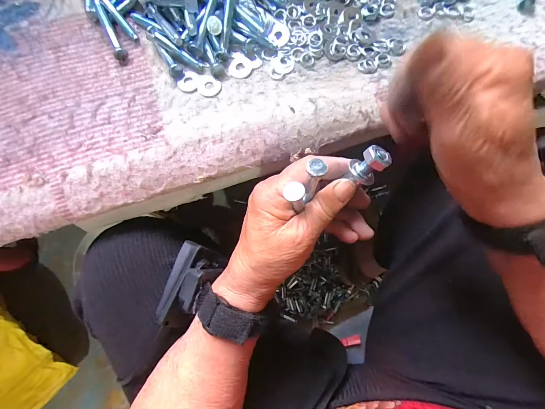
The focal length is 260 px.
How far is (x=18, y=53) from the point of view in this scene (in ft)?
0.807

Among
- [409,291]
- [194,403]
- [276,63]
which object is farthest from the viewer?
[409,291]

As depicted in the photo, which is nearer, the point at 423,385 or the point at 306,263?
the point at 423,385

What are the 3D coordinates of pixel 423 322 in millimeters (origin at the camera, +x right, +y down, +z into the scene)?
(176, 137, 310)

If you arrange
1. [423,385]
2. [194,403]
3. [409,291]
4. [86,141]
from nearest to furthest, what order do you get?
[194,403] < [86,141] < [423,385] < [409,291]

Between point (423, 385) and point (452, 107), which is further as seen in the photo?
point (423, 385)

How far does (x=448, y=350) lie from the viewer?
0.288 m

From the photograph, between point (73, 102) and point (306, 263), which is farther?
point (306, 263)

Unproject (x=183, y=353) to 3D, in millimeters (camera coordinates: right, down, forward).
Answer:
(-70, 117, 205)

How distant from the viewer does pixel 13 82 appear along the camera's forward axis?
24.1 cm

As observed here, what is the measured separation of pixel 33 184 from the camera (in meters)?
0.217

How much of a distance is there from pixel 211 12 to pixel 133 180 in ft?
0.567

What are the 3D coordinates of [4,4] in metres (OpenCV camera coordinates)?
(-0.263, -0.196, 0.253)

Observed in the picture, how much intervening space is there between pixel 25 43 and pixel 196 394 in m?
0.352

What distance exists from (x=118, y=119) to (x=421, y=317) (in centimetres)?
38.7

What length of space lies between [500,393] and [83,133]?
456mm

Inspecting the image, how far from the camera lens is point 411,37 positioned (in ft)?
0.873

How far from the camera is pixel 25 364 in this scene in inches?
22.53

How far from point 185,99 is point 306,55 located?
0.125m

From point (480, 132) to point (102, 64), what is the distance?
0.309 meters

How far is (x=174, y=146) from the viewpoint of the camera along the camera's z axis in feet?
0.759

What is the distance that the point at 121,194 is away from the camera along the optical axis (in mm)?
225

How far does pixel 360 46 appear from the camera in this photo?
26.1cm
